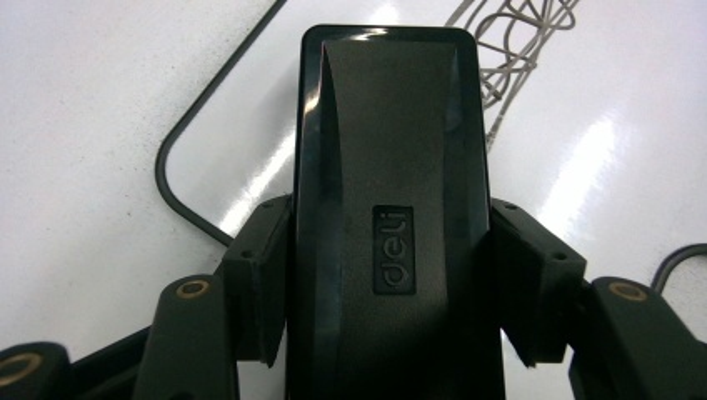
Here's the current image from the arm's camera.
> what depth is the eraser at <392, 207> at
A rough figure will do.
0.08 m.
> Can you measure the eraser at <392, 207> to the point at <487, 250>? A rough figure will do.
0.02 m.
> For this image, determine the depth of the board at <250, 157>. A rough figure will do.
0.12 m.
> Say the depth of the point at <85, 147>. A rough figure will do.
0.13 m.
